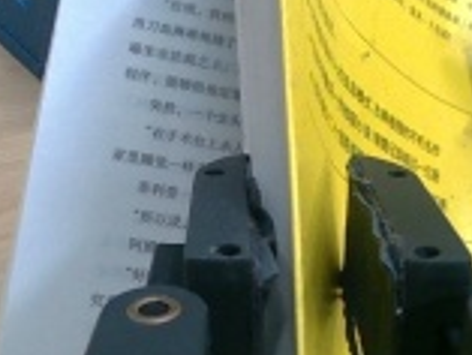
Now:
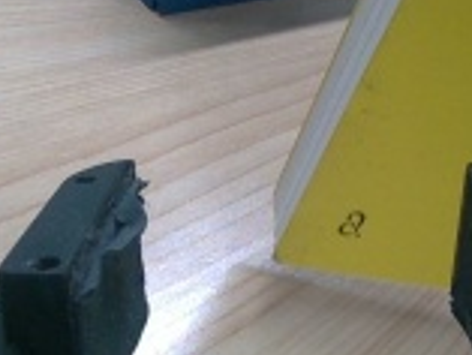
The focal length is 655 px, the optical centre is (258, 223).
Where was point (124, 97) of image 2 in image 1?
[19, 161]
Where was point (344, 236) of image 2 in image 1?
moved
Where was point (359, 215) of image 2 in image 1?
moved
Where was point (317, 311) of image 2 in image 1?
hidden
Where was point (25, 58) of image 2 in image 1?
out of view
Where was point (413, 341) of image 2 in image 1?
out of view
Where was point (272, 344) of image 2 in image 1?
out of view
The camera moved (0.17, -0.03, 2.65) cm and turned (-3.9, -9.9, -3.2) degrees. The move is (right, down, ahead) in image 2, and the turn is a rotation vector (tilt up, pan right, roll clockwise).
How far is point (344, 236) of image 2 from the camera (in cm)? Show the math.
Same point in image 1: it moved, so can't triangulate
Estimated depth ≈ 18.3 cm
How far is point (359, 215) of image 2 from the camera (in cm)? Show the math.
Same point in image 1: it moved, so can't triangulate
Estimated depth ≈ 17.8 cm
